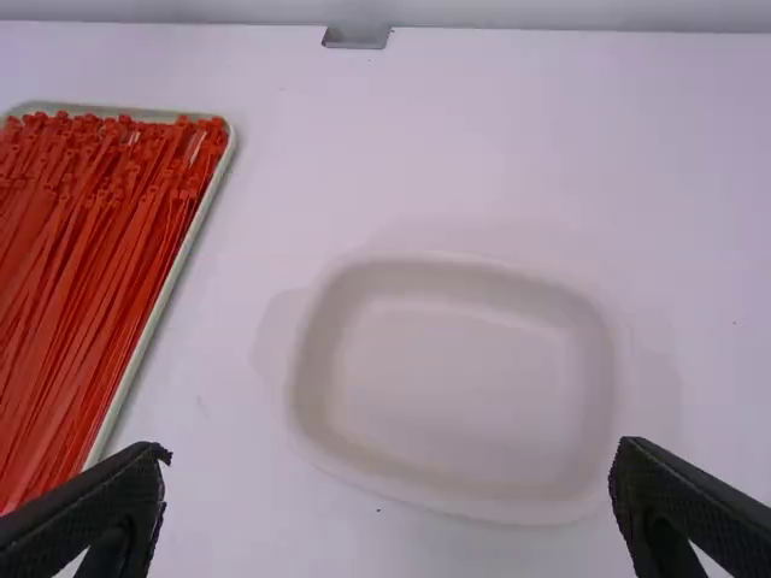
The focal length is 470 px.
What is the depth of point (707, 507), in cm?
6.8
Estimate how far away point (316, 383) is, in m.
0.30
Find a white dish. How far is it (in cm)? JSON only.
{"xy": [455, 382], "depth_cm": 30.1}
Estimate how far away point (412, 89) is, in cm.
41.3
